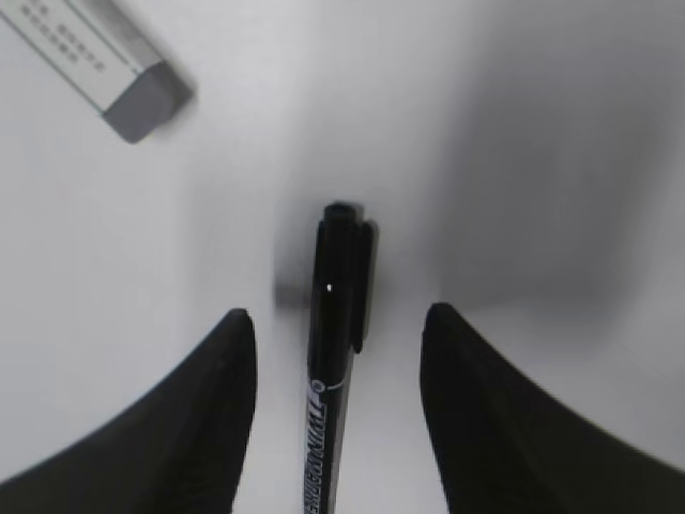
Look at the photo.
Query: Which object has less sideways clearance from the picture's right border, the grey-tipped eraser at (102, 64) or the black pen at (333, 364)?
Result: the black pen
Query: Which way would a fan aimed from the grey-tipped eraser at (102, 64) at the black pen at (333, 364) push the air, left or right as seen by the camera?
Result: right
